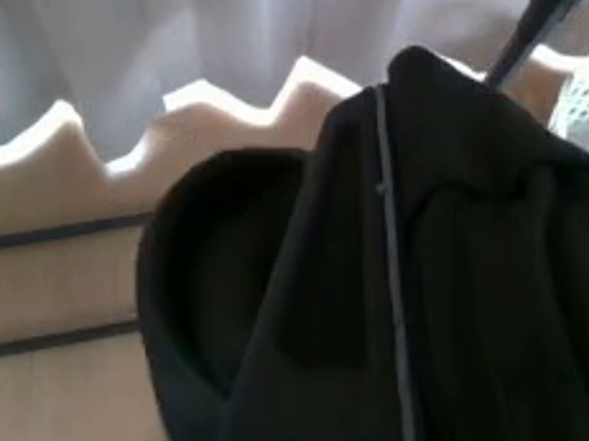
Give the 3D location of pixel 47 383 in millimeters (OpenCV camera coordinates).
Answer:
(-365, 239, 1289)

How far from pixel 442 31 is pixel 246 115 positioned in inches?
14.10

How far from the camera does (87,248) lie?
52.69 inches

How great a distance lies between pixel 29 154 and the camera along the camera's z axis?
1.37m

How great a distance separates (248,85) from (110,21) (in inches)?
12.87

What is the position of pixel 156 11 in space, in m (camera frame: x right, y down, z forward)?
(-0.178, -0.274, 1.077)

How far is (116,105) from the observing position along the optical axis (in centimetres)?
119.7

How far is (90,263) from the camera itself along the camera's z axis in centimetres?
133.2

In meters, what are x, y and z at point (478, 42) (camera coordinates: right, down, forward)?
(0.305, -0.297, 1.341)

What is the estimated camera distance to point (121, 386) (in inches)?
50.93

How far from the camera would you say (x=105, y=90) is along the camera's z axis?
1.14 m

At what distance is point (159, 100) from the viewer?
1.34m

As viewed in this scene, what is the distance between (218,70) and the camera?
1.29 metres

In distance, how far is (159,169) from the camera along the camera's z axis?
4.525 ft
